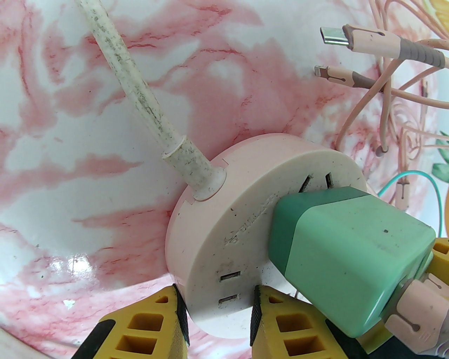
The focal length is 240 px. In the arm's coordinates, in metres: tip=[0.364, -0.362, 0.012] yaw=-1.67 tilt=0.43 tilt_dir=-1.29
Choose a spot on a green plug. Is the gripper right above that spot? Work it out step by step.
Green plug: at (350, 252)
Going straight down, the gripper lands at: (205, 289)
Gap right in the image ≈ 0.019 m
Gap up in the image ≈ 0.041 m
Image right, in the arm's axes = (cos(yaw), sin(yaw)) = (cos(-1.67), sin(-1.67)) = (-0.099, -0.995)
Image up, in the arm's axes = (-sin(yaw), cos(yaw)) = (0.995, -0.099)
Move = gap right · image right + gap up · image up = 0.019 · (-0.099, -0.995) + 0.041 · (0.995, -0.099) = (0.039, -0.023) m
New position = tip + move = (0.364, -0.362) + (0.039, -0.023) = (0.403, -0.385) m
Length of the move = √(0.039² + (-0.023)²) = 0.045 m
Lined up (within 0.02 m)? 0.045 ≥ 0.02, so no
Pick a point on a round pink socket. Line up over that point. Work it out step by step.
Round pink socket: at (224, 217)
Going straight down, the gripper lands at: (205, 289)
Gap right in the image ≈ 0.001 m
Gap up in the image ≈ 0.040 m
Image right, in the arm's axes = (cos(yaw), sin(yaw)) = (cos(-1.67), sin(-1.67)) = (-0.099, -0.995)
Image up, in the arm's axes = (-sin(yaw), cos(yaw)) = (0.995, -0.099)
Move = gap right · image right + gap up · image up = 0.001 · (-0.099, -0.995) + 0.040 · (0.995, -0.099) = (0.040, -0.005) m
New position = tip + move = (0.364, -0.362) + (0.040, -0.005) = (0.404, -0.367) m
Length of the move = √(0.040² + (-0.005)²) = 0.040 m
Already lined up (within 0.02 m)? 0.040 ≥ 0.02, so no
